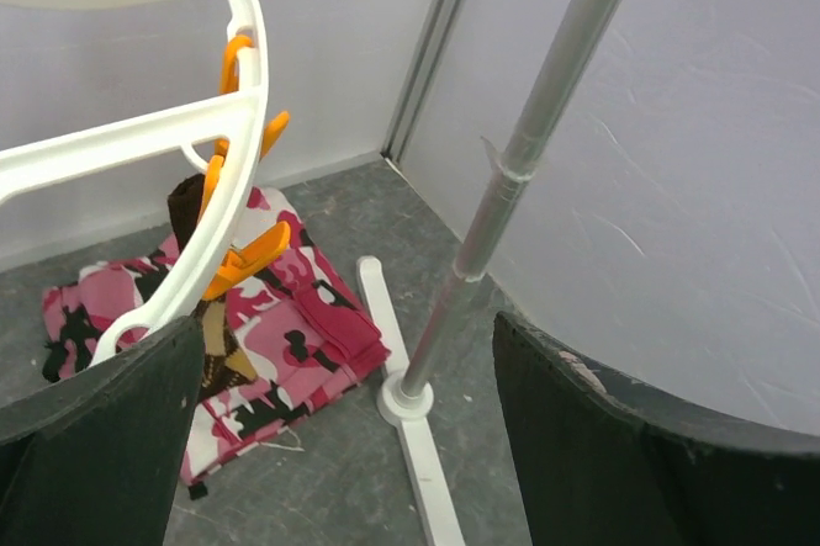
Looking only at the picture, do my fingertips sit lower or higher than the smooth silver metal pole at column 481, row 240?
Lower
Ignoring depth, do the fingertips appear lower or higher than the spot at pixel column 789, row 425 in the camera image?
Higher
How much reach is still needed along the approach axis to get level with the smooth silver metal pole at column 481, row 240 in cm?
15.4 centimetres
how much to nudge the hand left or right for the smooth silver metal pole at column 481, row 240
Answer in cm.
Right by 8.8 centimetres
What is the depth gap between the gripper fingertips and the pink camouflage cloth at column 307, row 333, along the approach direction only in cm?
22.6 centimetres
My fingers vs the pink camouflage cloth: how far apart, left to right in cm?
Left by 4.6 centimetres
